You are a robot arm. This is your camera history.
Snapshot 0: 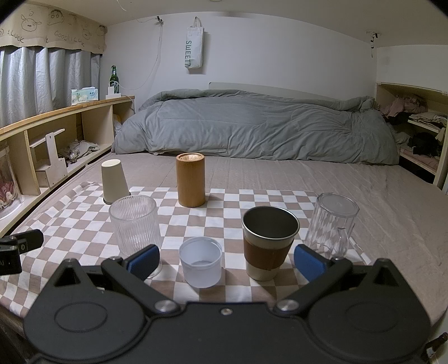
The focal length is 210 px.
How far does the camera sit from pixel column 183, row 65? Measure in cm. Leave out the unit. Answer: 124.2
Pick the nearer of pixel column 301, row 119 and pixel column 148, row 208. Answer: pixel column 148, row 208
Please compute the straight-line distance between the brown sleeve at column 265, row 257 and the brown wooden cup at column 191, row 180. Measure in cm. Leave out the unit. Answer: 27.2
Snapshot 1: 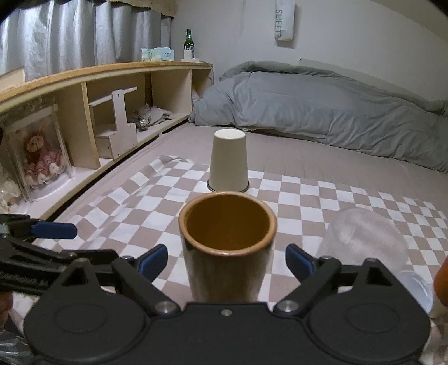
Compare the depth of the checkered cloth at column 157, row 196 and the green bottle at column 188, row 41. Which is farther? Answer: green bottle
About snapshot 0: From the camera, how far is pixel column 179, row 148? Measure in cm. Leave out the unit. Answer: 106.9
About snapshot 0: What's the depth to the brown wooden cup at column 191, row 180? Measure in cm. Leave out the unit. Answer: 47.9
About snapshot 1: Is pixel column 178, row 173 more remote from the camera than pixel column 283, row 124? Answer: No
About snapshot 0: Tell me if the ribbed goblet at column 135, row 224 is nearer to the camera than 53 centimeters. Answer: Yes
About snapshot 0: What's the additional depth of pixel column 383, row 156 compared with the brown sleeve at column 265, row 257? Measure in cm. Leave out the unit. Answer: 82.4
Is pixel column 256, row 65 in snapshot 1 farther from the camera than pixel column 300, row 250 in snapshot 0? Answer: Yes
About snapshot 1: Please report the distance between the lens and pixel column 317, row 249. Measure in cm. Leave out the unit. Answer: 27.3
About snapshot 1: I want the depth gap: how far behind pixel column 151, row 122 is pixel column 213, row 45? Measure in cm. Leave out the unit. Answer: 28.2
